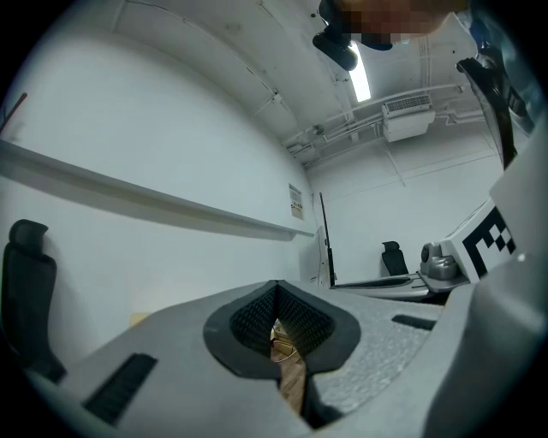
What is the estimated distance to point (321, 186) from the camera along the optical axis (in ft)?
8.74

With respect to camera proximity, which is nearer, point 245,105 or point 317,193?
point 245,105

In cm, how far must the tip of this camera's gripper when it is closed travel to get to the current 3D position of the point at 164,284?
100.0

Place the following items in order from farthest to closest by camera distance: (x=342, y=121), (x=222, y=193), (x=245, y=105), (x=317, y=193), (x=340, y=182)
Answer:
(x=317, y=193)
(x=340, y=182)
(x=342, y=121)
(x=245, y=105)
(x=222, y=193)

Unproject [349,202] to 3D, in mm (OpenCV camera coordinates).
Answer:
(1444, -303, 2272)

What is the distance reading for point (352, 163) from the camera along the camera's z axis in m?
2.31

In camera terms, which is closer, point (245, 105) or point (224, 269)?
point (224, 269)

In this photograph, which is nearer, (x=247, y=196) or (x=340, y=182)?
(x=247, y=196)

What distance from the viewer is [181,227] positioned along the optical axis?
0.84 meters

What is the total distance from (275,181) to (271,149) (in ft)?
1.92

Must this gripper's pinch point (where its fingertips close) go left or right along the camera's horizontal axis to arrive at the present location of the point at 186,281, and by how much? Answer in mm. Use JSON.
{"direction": "left", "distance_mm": 649}

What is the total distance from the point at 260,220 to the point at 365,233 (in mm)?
1905

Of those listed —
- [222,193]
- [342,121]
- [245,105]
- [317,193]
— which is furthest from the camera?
[317,193]

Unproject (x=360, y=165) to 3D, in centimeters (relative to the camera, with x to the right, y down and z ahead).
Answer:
(171.5, -105.7, 221.8)

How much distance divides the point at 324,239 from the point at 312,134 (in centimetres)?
199.7

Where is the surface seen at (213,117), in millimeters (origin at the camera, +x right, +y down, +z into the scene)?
(-623, -1031, 1055)

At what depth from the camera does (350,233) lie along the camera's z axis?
85.68 inches

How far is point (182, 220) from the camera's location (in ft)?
2.84

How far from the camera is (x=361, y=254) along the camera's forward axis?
78.60 inches

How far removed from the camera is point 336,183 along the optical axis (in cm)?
248.4

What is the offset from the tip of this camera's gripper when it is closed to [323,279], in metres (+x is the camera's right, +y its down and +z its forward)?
(0.903, 1.099, 2.098)

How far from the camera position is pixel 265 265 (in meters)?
1.48

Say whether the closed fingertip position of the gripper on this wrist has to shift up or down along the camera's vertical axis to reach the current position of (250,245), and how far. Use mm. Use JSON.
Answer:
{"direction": "down", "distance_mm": 249}

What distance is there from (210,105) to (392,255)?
2953mm

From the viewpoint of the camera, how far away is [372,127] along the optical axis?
181.1 cm

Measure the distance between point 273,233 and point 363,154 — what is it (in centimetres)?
241.5

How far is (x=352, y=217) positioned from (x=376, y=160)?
4.129ft
